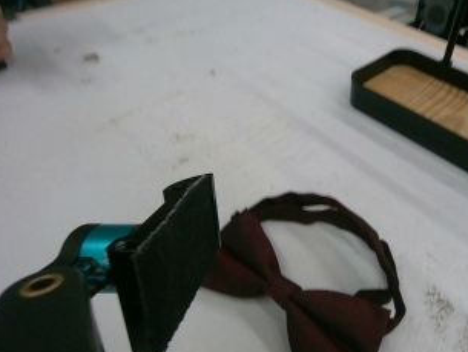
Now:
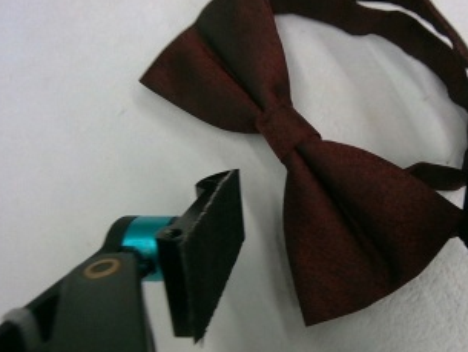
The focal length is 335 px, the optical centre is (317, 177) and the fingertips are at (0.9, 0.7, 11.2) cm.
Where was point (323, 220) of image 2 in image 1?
[313, 337]
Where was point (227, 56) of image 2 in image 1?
[238, 253]
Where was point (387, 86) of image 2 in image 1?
[333, 250]
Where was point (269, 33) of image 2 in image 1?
[260, 235]
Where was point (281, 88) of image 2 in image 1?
[274, 265]
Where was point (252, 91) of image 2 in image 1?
[259, 271]
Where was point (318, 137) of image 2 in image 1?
[300, 289]
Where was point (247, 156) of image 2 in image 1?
[257, 311]
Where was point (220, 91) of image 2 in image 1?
[236, 274]
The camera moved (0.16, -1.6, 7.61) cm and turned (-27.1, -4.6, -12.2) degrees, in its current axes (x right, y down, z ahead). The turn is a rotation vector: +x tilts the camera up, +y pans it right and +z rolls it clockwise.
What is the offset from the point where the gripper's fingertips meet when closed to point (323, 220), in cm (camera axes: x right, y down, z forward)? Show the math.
Same point in image 1: (313, 337)
Lens distortion: small
Corrected for the turn = (313, 337) rotated by (27.1, 4.6, 12.2) degrees = (325, 168)
Disparity in y = 168 - 220 = -52 px
Pixels from centre = 168 - 177 = -9 px
Depth = (focal length * move down - pixels from centre * move ahead) / disparity = (335 * (-1.6) - (-9) * 7.61) / (-52) = (-536 - (-68.49)) / (-52) = -467.51 / (-52) = 9.0 cm
Right of the camera = (x - centre x) * depth / focal length = (323 - 317) * 9.0 / 335 = 0.2 cm
Down from the camera = (y - centre y) * depth / focal length = (220 - 177) * 9.0 / 335 = 1.2 cm
From the fingertips = (right, down, depth) - fingertips = (0.2, 1.2, 9.0) - (0.9, 0.7, 11.2) = (-0.7, 0.5, -2.2) cm
Is that point where the fingertips would close? yes
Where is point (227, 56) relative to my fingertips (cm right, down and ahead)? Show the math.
Same point in image 1: (238, 253)
Lens distortion: small
Corrected for the turn = (238, 253) rotated by (27.1, 4.6, 12.2) degrees = (268, 77)
Disparity in x = 268 - 227 = 41 px
Pixels from centre = 268 - 317 = -49 px
Depth = (focal length * move right - pixels from centre * move ahead) / disparity = (335 * 0.16 - (-49) * 7.61) / 41 = (53.6 - (-372.89)) / 41 = 426.49 / 41 = 10.4 cm
Right of the camera = (x - centre x) * depth / focal length = (227 - 317) * 10.4 / 335 = -2.8 cm
Down from the camera = (y - centre y) * depth / focal length = (56 - 177) * 10.4 / 335 = -3.8 cm
From the fingertips = (right, down, depth) - fingertips = (-2.8, -3.8, 10.4) - (0.9, 0.7, 11.2) = (-3.7, -4.5, -0.8) cm
Is that point where the fingertips would close? no
